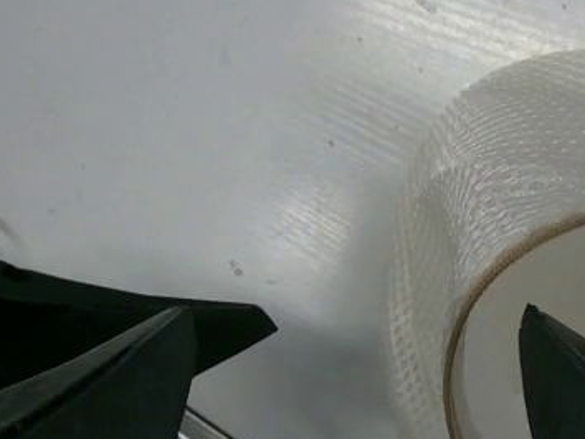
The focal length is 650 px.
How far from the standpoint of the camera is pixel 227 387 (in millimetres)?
352

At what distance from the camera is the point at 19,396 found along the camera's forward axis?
0.098 meters

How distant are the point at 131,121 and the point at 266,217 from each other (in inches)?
4.01

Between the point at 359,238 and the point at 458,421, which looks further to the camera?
the point at 359,238

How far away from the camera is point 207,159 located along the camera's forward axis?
1.159 feet

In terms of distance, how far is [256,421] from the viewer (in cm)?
34.3

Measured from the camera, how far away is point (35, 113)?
415 millimetres

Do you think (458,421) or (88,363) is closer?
(88,363)

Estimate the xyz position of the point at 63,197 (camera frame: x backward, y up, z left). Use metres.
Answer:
(-0.406, 0.013, 0.134)

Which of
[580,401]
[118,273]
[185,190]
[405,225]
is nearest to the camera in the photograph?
[580,401]

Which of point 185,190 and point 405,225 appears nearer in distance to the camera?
point 405,225

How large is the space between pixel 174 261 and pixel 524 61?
210 millimetres

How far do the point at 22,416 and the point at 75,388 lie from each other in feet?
0.038

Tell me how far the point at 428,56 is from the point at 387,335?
0.131 metres

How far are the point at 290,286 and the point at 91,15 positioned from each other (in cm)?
19.6

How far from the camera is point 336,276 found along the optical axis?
31.7cm

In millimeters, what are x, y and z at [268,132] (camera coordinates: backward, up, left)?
(-334, 44, 11)

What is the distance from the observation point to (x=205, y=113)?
35.3 cm

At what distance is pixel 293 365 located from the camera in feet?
1.086

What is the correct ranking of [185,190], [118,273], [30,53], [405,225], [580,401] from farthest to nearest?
[30,53], [118,273], [185,190], [405,225], [580,401]

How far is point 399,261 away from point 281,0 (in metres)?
0.142

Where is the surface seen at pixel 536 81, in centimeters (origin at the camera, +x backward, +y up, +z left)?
(-26.0, 5.7, -10.1)

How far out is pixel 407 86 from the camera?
0.297m
